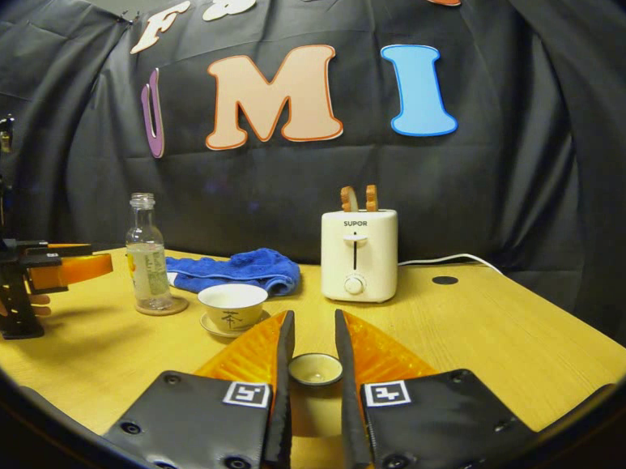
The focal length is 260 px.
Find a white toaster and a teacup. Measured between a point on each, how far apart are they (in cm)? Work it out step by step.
White toaster: at (359, 233), depth ≈ 39.0 cm
Teacup: at (232, 300), depth ≈ 29.7 cm
Offset across the image ≈ 19.5 cm
Depth offset = 39.0 − 29.7 = 9.3 cm
Distance = √(offset across the image² + depth offset²) = √(19.5² + 9.3²) = 21.6 cm
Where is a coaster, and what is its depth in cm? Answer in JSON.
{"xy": [178, 306], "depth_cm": 34.6}
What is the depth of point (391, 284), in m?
0.387
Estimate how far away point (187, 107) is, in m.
0.682
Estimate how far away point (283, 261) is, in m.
0.553
